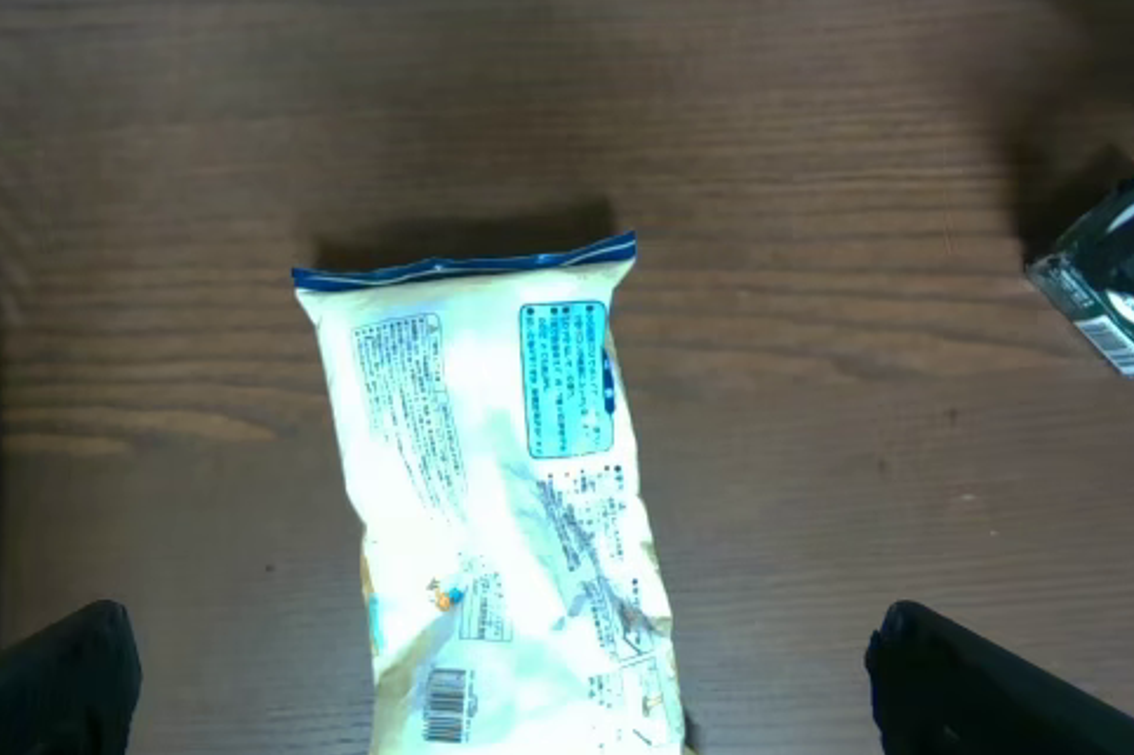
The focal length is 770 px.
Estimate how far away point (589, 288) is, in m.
0.291
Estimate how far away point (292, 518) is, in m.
0.318
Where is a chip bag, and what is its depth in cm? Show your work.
Pixel: (530, 713)
Opposite edges: (363, 553), (645, 514)
Apparent span = sqrt((645 - 363)**2 + (553 - 514)**2) = 285 px
Real span ~ 10.8 cm
Depth = focal length * real span / apparent span = 770 * 10.8 / 285 = 29.2 cm
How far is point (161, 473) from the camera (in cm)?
32.0
